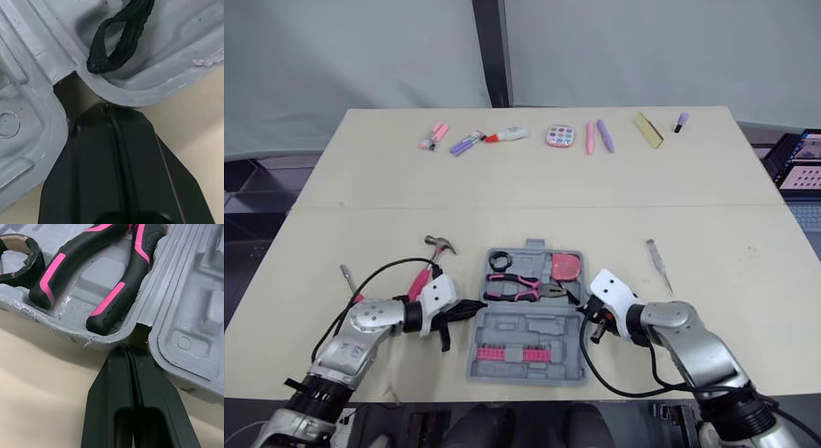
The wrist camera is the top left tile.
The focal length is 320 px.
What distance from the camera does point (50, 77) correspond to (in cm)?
8.8

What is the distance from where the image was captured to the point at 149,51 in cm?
9.6

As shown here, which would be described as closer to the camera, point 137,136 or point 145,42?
point 137,136

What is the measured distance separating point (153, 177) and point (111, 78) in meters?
0.03

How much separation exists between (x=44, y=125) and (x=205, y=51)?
0.05 meters

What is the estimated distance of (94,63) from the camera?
84mm

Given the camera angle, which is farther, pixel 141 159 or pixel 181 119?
pixel 181 119

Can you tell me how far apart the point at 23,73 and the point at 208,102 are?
0.06 meters

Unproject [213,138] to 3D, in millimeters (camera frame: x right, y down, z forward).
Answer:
(30, 8, 102)

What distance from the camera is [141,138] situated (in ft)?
0.25

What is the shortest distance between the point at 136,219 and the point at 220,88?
0.189 ft

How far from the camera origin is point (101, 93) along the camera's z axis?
0.284 ft

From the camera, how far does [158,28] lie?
0.322 ft

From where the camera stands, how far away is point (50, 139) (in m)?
0.09

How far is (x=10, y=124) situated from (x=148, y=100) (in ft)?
0.14

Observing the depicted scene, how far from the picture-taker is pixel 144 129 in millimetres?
80

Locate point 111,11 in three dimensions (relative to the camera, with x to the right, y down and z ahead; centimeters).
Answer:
(0.0, -3.1, 9.7)

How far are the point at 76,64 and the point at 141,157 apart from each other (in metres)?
0.03

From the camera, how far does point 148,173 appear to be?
67 millimetres

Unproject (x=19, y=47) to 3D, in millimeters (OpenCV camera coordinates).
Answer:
(-27, -19, 89)

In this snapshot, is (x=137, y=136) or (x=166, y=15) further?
(x=166, y=15)
